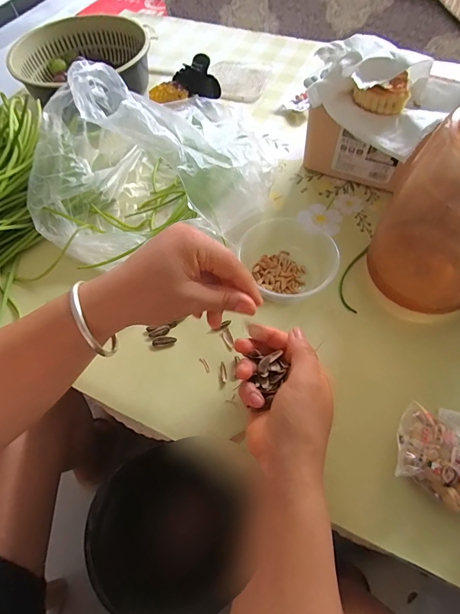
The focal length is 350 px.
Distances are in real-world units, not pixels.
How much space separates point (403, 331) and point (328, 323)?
0.08 metres

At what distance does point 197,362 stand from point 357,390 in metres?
0.17

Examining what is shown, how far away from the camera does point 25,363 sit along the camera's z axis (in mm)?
275

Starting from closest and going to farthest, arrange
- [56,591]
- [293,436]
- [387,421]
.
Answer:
[293,436] → [387,421] → [56,591]

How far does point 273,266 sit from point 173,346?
0.15 metres

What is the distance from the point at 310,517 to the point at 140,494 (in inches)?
14.90

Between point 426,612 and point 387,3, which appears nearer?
point 387,3

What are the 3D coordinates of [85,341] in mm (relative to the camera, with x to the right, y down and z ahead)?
(-115, 27, 276)

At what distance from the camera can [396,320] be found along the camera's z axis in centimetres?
38.0

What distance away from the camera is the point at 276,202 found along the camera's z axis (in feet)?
1.59

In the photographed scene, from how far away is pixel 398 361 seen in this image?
1.177ft

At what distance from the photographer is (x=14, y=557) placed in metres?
0.38

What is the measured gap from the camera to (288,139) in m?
0.55

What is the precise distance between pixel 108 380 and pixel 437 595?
1382 millimetres

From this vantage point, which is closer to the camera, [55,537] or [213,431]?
[213,431]

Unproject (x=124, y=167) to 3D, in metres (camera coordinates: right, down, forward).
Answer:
(-0.148, -0.195, 0.485)

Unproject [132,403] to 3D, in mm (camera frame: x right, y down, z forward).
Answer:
(-99, 98, 351)

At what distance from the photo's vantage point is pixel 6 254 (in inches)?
17.39

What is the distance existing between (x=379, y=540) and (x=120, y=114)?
1.630 feet

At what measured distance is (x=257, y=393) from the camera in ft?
0.98

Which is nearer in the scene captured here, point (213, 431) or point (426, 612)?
point (213, 431)

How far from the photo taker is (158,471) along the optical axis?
0.53m

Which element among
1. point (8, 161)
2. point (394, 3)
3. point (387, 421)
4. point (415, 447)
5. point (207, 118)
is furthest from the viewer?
point (394, 3)
